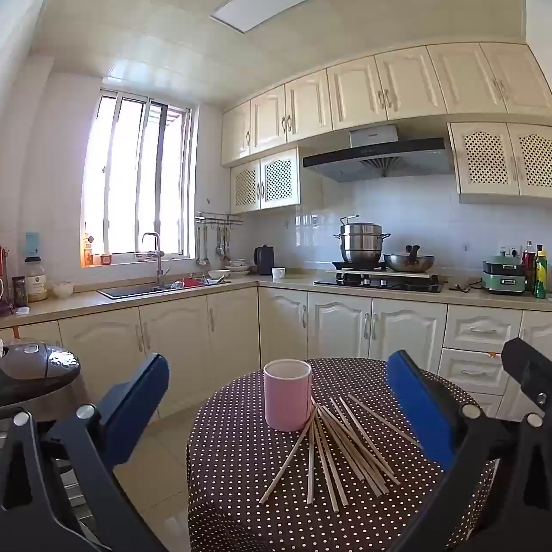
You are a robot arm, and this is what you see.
grip width for the pink cup seen at (288, 398) - 8 centimeters
the brown dotted cloth seen at (240, 487) camera distance - 28 centimeters
